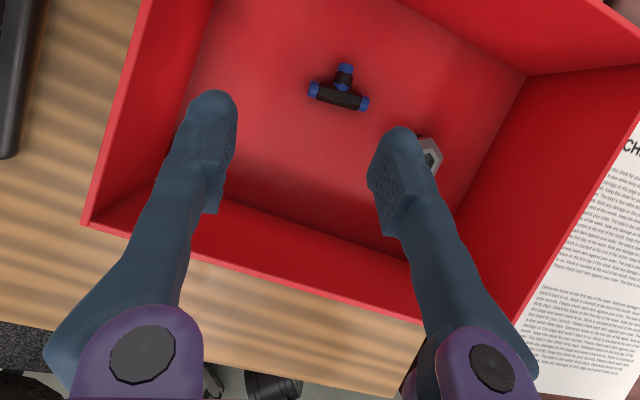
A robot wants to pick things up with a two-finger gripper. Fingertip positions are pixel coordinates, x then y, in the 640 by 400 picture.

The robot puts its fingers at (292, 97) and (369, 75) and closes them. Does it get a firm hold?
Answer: Yes

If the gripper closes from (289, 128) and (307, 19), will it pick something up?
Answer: No

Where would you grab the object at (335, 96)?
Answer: [[331, 119], [349, 49]]

